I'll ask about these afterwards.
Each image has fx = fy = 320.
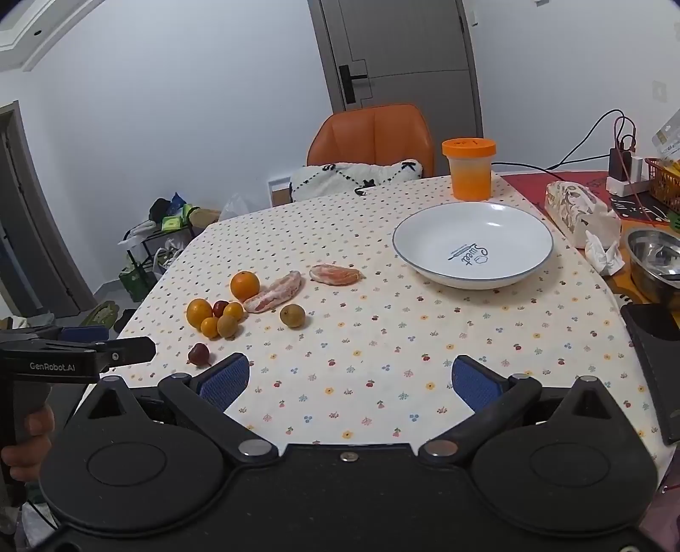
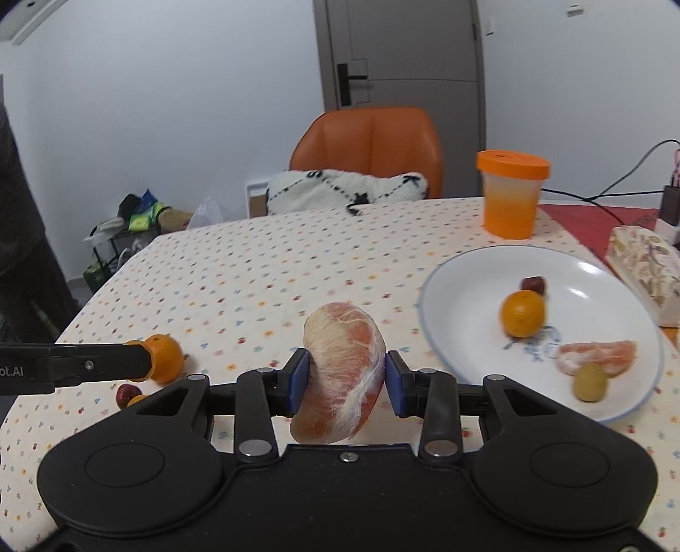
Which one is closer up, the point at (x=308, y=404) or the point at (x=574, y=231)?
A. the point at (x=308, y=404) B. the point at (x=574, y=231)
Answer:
A. the point at (x=308, y=404)
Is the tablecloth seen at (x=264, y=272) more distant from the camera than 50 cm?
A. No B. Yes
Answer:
A. No
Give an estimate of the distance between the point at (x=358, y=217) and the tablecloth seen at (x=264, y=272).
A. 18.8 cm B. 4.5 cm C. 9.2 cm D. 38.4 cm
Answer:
A. 18.8 cm
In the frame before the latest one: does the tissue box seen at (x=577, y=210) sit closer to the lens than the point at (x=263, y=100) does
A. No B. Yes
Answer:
B. Yes
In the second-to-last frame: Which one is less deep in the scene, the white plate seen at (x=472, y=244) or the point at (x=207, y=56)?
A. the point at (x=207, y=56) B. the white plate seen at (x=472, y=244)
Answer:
B. the white plate seen at (x=472, y=244)
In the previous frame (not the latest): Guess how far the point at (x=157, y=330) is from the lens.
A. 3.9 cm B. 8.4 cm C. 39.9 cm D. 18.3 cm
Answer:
C. 39.9 cm
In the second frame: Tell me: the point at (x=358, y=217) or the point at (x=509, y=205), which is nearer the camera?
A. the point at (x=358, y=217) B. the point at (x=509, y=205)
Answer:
B. the point at (x=509, y=205)
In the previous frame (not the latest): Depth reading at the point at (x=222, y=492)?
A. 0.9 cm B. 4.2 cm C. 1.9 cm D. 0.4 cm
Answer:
B. 4.2 cm
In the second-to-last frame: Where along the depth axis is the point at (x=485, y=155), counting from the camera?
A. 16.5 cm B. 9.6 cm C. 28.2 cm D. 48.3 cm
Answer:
D. 48.3 cm
